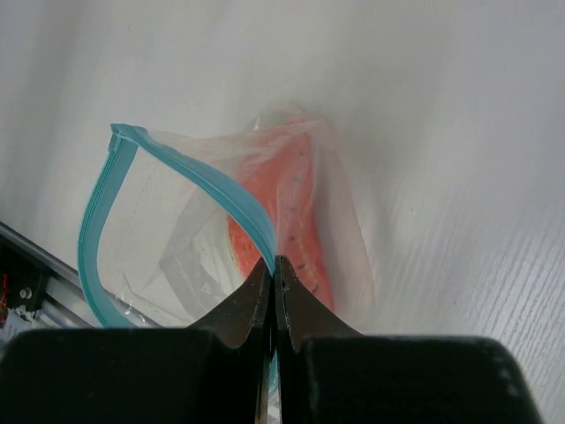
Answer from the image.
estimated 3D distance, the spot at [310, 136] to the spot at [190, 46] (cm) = 16.1
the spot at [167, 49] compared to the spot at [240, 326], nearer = spot at [240, 326]
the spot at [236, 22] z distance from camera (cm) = 30.9
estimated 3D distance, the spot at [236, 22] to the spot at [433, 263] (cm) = 26.3
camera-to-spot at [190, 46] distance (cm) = 33.0
